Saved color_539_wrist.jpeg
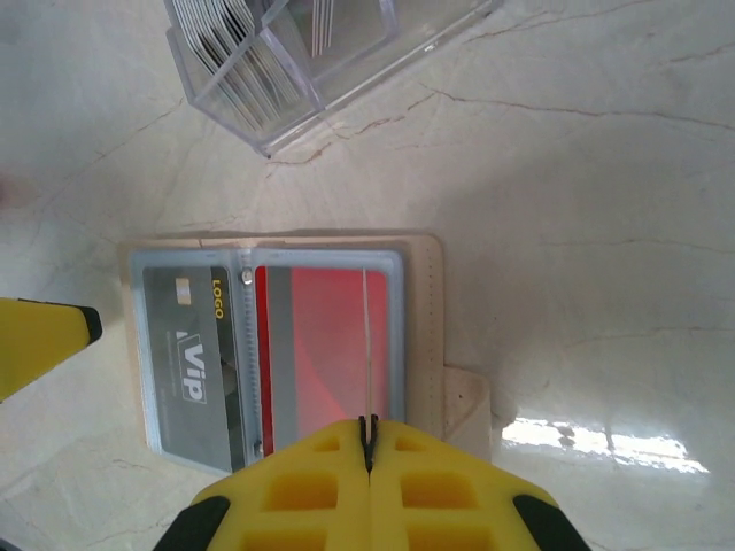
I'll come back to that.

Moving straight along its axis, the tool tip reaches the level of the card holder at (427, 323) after fifty-four millimetres.
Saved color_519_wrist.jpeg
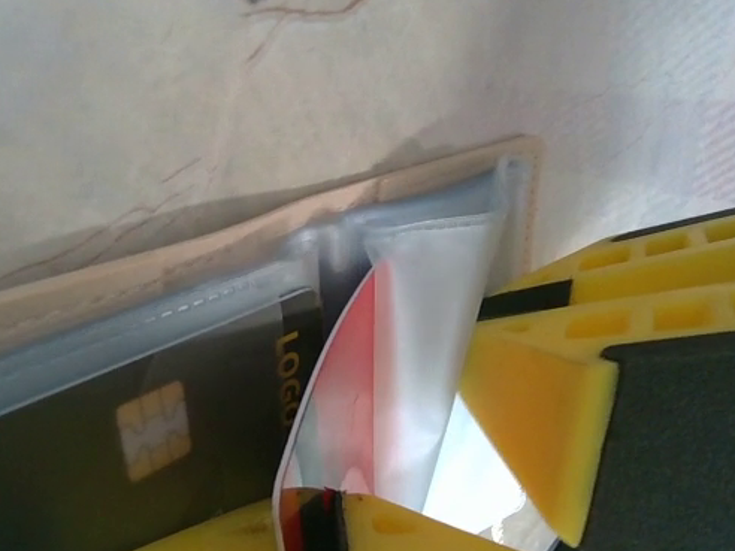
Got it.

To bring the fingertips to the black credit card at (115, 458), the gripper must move twenty-six millimetres to the left, twenty-two millimetres up and nine millimetres back.
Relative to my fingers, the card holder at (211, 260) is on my left.
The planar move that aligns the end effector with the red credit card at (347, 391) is four millimetres to the right and sixteen millimetres up.
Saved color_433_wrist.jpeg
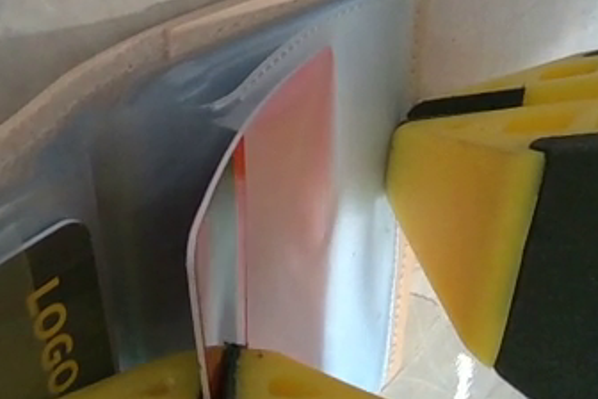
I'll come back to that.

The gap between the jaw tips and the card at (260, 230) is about twenty-five millimetres.
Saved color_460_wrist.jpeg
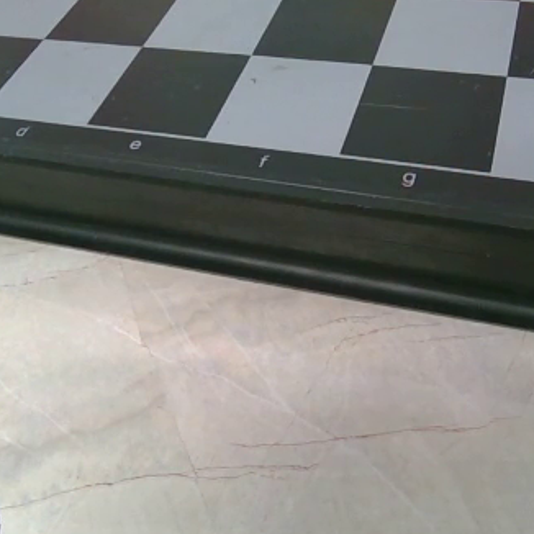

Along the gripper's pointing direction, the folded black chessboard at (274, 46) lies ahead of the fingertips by one hundred forty-nine millimetres.
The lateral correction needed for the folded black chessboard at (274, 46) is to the left.
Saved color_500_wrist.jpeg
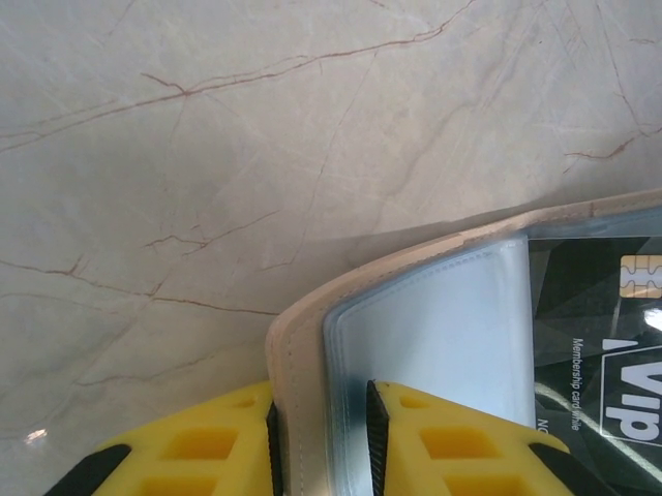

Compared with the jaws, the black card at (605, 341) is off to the right.
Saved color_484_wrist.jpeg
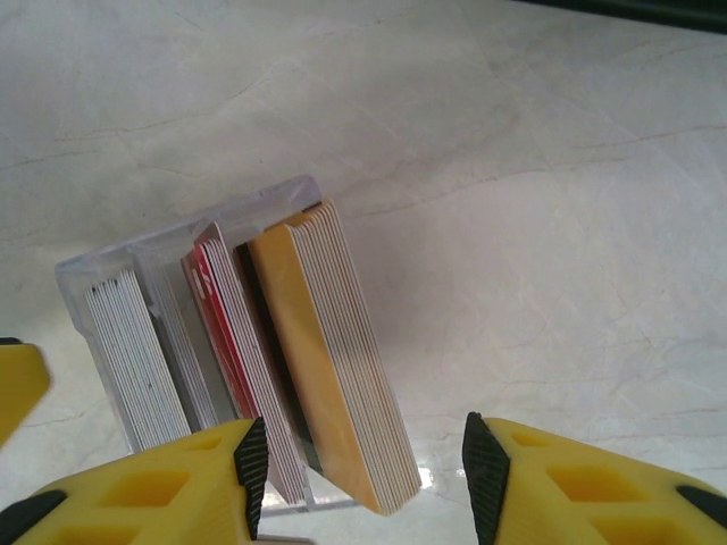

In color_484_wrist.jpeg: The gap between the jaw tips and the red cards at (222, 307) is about sixty-two millimetres.
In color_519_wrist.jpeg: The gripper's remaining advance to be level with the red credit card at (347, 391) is thirteen millimetres.
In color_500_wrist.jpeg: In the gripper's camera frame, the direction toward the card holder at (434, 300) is up.
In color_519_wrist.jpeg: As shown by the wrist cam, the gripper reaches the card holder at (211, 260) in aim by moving up.
